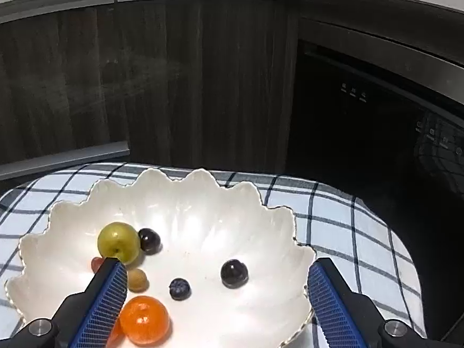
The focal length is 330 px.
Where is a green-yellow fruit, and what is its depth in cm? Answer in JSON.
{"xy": [117, 240], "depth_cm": 32.5}
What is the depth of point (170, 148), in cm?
77.5
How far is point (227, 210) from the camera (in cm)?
37.9
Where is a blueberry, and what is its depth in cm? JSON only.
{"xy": [178, 288], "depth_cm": 30.7}
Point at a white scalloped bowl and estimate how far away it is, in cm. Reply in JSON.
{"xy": [225, 340], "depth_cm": 26.9}
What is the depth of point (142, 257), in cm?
35.9
